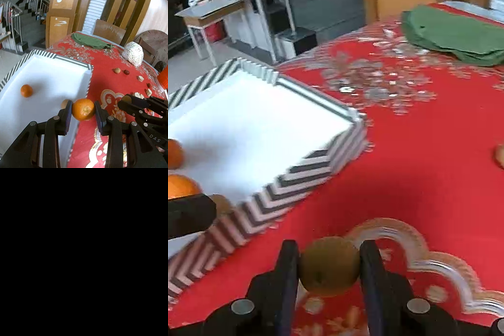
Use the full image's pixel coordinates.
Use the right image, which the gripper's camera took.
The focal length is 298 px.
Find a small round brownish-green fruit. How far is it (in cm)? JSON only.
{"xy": [328, 266], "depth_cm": 10.9}
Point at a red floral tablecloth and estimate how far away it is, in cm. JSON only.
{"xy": [442, 169], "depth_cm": 22.7}
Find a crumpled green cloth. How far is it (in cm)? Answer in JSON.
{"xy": [475, 38], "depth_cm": 33.5}
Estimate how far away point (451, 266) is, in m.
0.17
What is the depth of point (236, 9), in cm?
207.5
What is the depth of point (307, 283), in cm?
11.2
